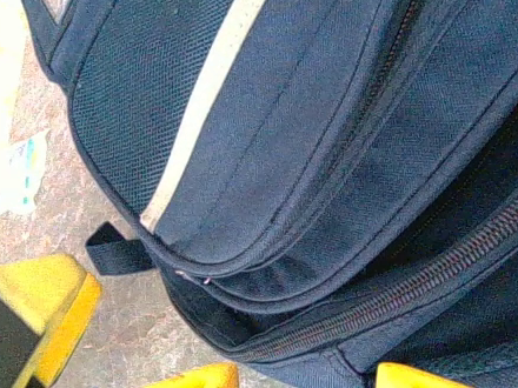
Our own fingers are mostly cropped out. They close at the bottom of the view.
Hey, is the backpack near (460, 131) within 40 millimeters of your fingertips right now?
No.
